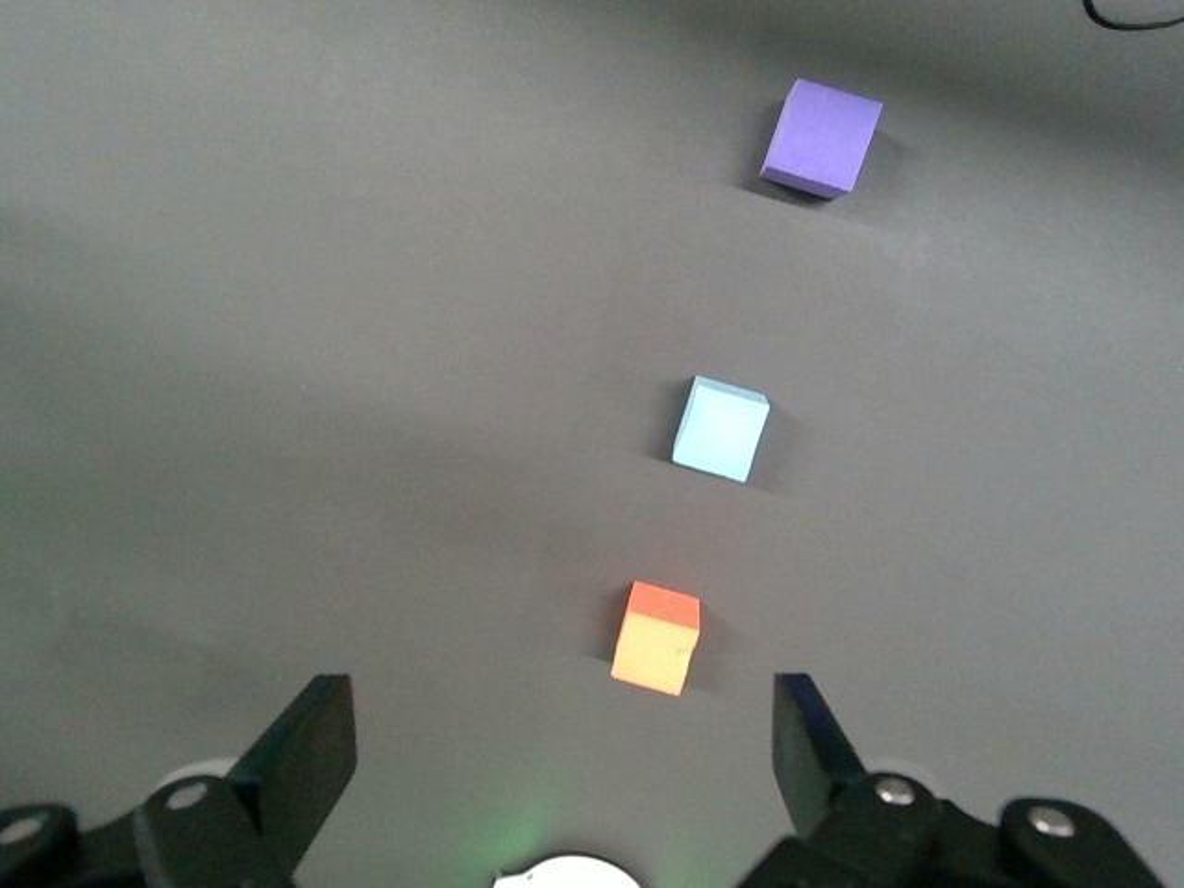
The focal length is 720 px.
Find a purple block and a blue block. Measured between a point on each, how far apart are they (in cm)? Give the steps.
Purple block: pixel (816, 156), depth: about 49.2 cm
Blue block: pixel (726, 417), depth: about 53.7 cm
Gap in the image plane: about 18.7 cm
Depth gap = 53.7 - 49.2 = 4.5 cm
Straight-line distance = sqrt(gap in the image plane^2 + depth gap^2) = sqrt(18.7^2 + 4.5^2) = 19.2 cm
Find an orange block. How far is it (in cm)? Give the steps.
Position in the image: (659, 629)
Edge pixels: (645, 686), (670, 591)
Span in pixels = sqrt((670 - 645)^2 + (686 - 591)^2) = 98 px
True span: about 8.3 cm
Depth = focal length * true span / span in pixels = 720 * 8.3 / 98 = 61.0 cm
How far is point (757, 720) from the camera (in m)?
0.655
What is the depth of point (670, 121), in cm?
55.2
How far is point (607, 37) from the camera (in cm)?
54.5
